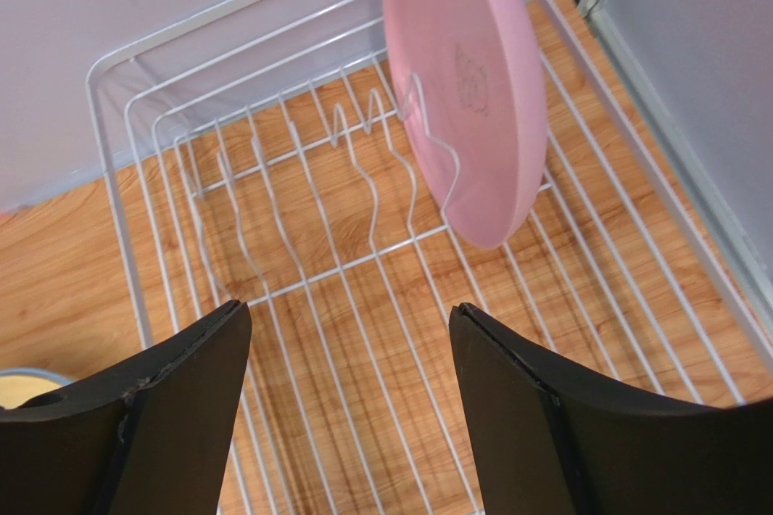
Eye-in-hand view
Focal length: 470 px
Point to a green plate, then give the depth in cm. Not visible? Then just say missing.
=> missing
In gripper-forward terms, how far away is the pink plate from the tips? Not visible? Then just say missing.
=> Around 16.4 centimeters
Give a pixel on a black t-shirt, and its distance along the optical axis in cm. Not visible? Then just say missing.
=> missing
